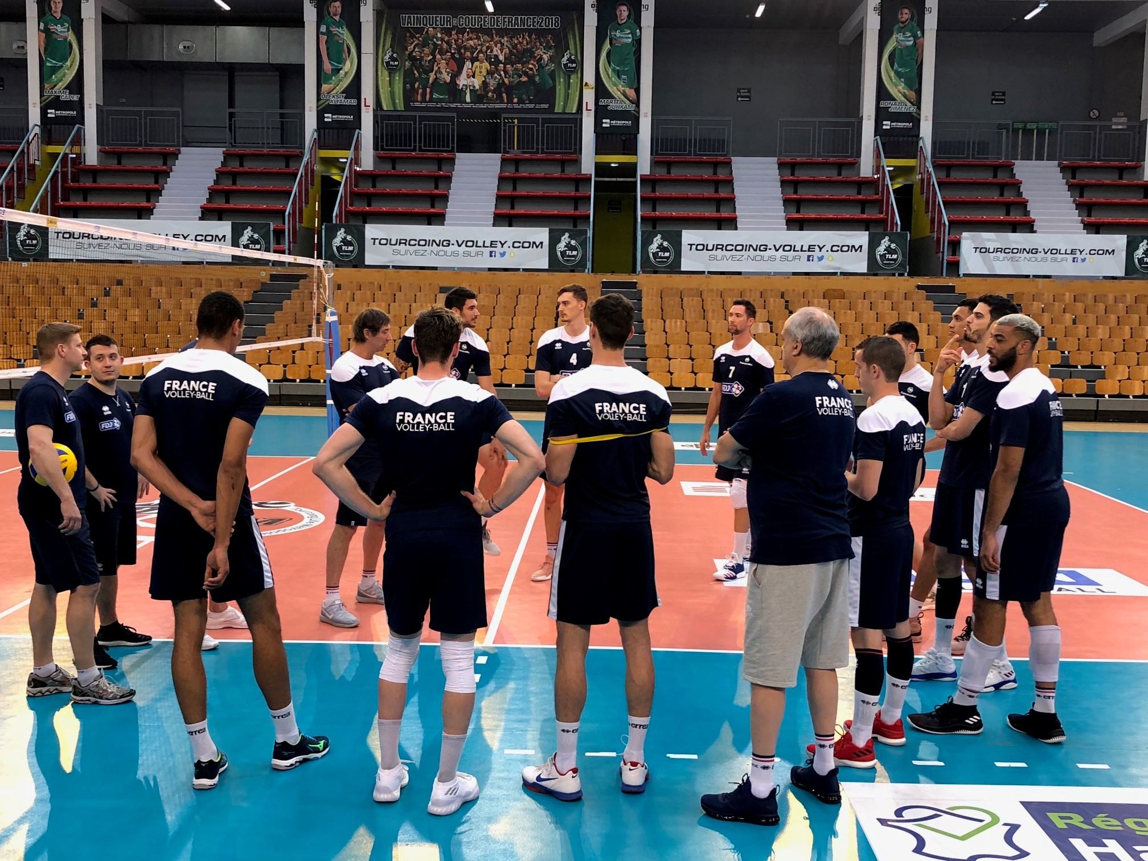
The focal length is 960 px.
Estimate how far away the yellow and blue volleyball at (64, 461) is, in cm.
455.9
